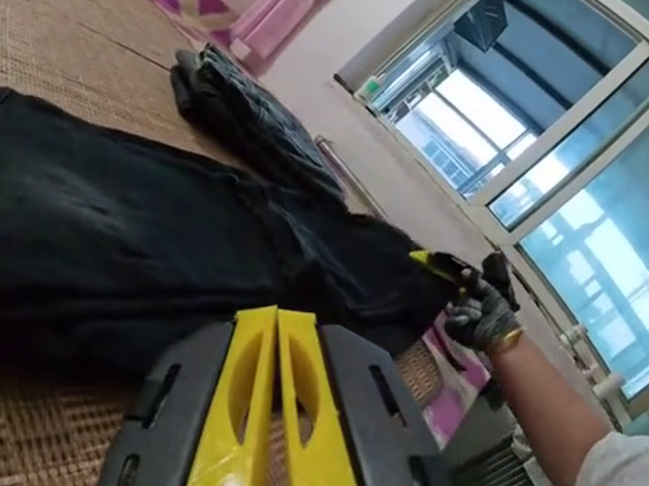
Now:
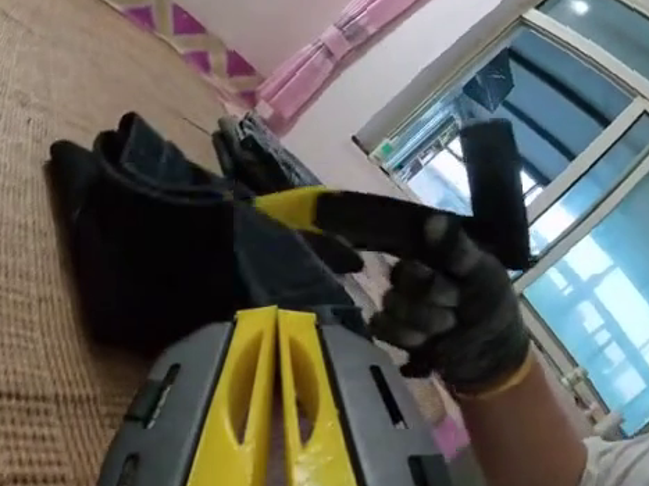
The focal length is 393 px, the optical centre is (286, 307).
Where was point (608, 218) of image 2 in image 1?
[606, 171]
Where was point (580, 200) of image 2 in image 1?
[576, 150]
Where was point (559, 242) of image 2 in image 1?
[554, 194]
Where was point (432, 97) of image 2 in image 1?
[421, 34]
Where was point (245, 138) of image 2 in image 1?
[202, 67]
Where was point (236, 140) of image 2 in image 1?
[193, 72]
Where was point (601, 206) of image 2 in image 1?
[598, 157]
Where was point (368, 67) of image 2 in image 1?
[352, 1]
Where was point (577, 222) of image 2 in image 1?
[573, 174]
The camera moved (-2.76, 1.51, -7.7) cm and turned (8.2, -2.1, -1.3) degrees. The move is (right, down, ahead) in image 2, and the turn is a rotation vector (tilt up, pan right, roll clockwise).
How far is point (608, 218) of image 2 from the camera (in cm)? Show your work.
Same point in image 1: (606, 171)
Lens distortion: too large to triangulate
Depth ≈ 137.8 cm
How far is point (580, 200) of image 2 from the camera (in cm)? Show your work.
Same point in image 1: (576, 150)
Lens distortion: too large to triangulate
Depth ≈ 146.5 cm
